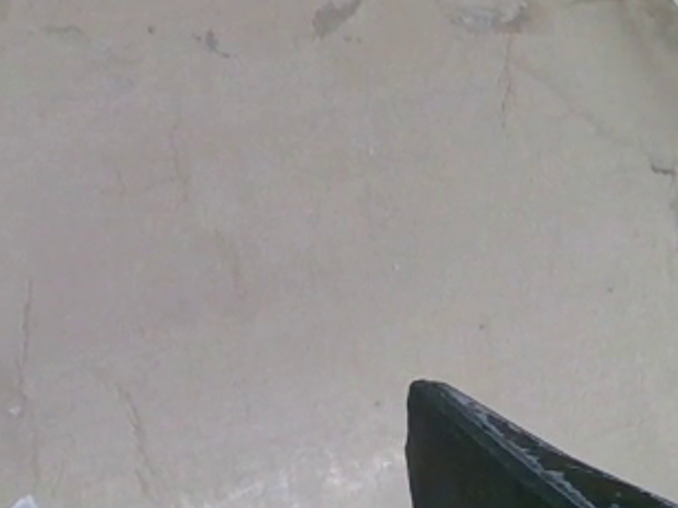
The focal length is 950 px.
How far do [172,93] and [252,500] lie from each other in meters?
0.184

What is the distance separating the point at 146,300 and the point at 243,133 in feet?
0.310

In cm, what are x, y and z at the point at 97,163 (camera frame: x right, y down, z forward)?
(-10.5, -3.9, 40.2)

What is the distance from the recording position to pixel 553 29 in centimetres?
51.4

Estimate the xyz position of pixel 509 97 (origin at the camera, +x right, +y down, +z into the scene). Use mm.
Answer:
(81, -77, 487)

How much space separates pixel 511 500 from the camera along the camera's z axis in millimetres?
109

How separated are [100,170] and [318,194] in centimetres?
9.8

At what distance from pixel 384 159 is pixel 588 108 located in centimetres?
11.7

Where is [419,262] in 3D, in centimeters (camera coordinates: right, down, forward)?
(3.3, 0.4, 43.3)

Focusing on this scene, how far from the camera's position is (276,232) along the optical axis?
0.417 m

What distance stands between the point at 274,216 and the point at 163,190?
0.050m

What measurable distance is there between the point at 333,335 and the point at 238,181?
8.0 centimetres

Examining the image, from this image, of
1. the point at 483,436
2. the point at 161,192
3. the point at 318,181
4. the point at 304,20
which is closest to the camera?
the point at 483,436

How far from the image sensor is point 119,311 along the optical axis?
1.243 ft

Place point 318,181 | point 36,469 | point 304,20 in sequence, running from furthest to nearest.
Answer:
1. point 304,20
2. point 318,181
3. point 36,469

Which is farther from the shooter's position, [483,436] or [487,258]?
[487,258]

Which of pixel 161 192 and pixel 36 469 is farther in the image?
pixel 161 192

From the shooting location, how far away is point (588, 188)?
0.479 m

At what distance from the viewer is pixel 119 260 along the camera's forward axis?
0.388 metres

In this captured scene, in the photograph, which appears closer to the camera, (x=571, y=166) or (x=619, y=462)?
(x=619, y=462)

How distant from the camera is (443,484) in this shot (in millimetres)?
133

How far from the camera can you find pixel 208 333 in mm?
388

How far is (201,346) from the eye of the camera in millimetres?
385
